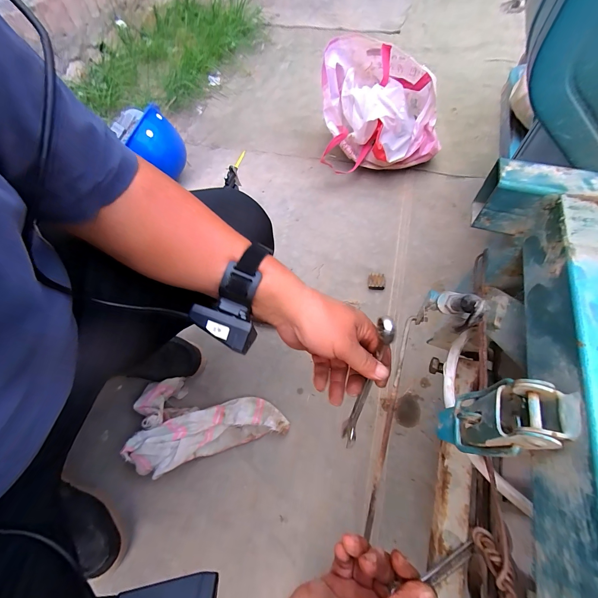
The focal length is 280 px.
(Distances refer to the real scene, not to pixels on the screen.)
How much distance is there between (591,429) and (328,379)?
231mm

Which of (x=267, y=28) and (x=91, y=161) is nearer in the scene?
(x=91, y=161)

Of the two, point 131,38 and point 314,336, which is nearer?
point 314,336

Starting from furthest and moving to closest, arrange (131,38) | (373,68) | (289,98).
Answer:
(131,38), (289,98), (373,68)

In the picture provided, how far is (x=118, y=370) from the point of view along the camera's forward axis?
513 mm

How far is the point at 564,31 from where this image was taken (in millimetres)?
169

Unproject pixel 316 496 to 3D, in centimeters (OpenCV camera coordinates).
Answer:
(3.1, 34.0, 48.6)

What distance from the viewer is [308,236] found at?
78.3cm

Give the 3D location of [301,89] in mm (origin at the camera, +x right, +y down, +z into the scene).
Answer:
(13, -861, 1166)

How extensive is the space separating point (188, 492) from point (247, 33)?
6.333 ft

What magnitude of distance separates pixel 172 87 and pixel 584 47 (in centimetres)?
137.8

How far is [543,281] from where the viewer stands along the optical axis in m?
0.163

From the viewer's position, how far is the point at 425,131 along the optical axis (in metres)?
0.780

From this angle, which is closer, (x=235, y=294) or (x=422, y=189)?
(x=235, y=294)

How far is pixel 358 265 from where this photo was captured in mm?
721

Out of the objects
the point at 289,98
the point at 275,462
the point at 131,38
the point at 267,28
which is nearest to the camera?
the point at 275,462

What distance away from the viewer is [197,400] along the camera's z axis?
58.6 centimetres

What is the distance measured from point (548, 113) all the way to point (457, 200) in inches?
26.65

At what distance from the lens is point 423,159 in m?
0.837

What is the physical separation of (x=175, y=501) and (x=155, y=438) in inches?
5.07

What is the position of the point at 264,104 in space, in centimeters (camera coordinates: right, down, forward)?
(-13.9, -79.0, 115.4)

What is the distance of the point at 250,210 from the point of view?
1.316 ft

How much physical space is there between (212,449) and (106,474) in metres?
0.181
